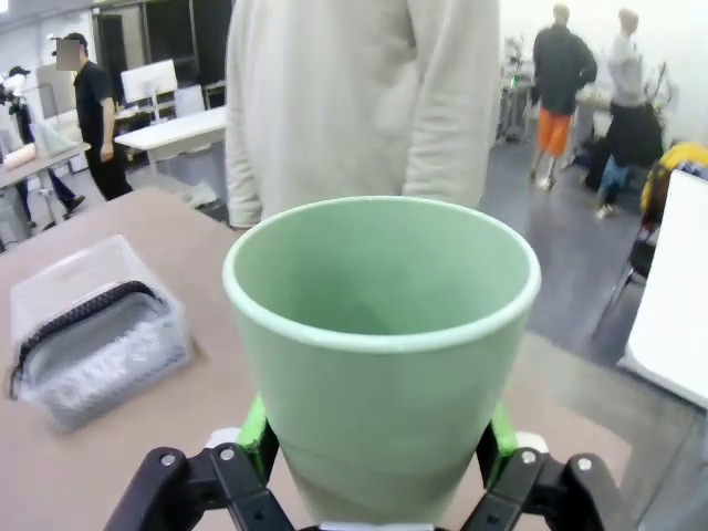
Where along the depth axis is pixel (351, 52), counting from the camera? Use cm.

43.2 cm

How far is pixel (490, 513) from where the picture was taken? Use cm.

7.7 cm

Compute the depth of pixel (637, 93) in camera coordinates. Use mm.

2162 mm

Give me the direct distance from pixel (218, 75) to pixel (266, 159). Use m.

5.621 m

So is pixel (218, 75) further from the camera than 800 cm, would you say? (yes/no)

no

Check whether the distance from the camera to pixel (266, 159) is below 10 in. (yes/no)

no

